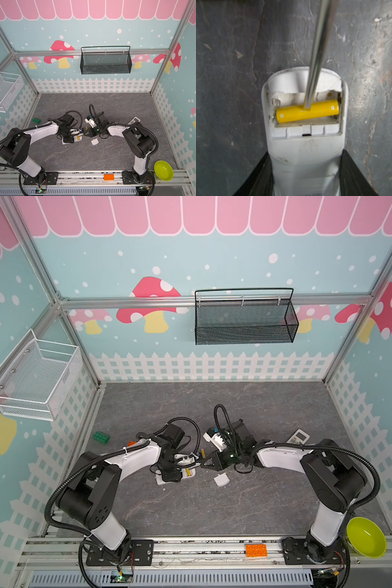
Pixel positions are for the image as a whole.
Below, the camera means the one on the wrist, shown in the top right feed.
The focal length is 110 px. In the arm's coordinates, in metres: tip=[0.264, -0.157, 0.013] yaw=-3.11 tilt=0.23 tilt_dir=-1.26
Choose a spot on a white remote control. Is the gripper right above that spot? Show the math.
White remote control: at (305, 152)
Spot straight below the gripper: (305, 158)
Offset right in the image ≈ 0.002 m
Offset up in the image ≈ 0.016 m
Image right, in the arm's axes = (cos(yaw), sin(yaw)) = (cos(-3.11), sin(-3.11)) = (-1.000, -0.032)
Image up, in the arm's axes = (-sin(yaw), cos(yaw)) = (0.032, -1.000)
Move = offset right * image right + offset up * image up = 0.002 * (-1.000, -0.032) + 0.016 * (0.032, -1.000) = (-0.001, -0.016) m
Goal = tip + move = (0.264, -0.157) + (-0.001, -0.016) = (0.263, -0.173) m
Length of the move = sqrt((-0.001)^2 + (-0.016)^2) = 0.016 m
Lined up (within 0.02 m)? 0.016 < 0.02, so yes
